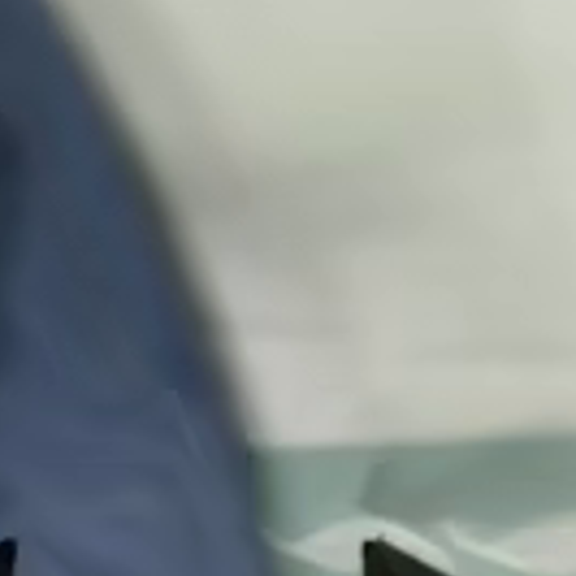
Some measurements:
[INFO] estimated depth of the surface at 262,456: 17.4cm
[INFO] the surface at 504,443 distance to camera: 15.4cm
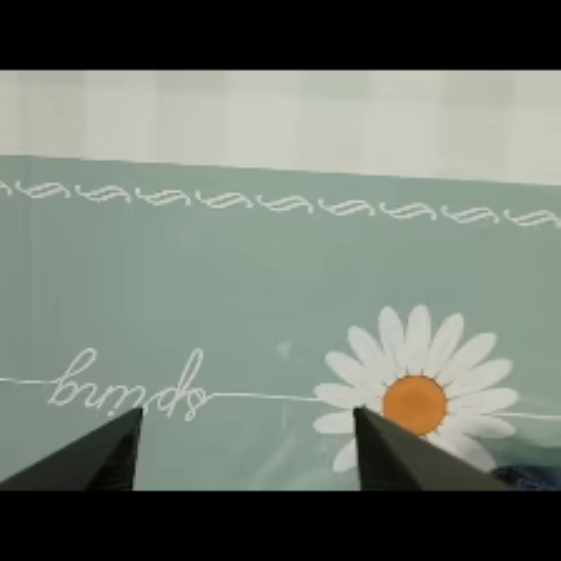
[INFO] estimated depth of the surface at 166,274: 33.6cm
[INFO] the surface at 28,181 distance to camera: 33.0cm
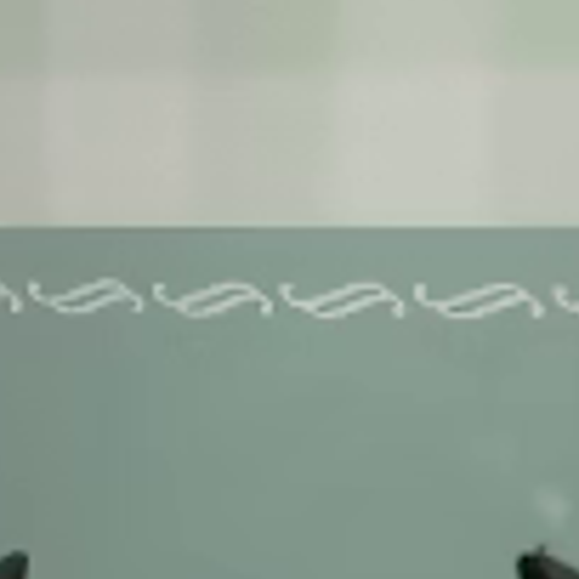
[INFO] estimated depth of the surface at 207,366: 34.7cm
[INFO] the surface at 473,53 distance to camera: 33.4cm
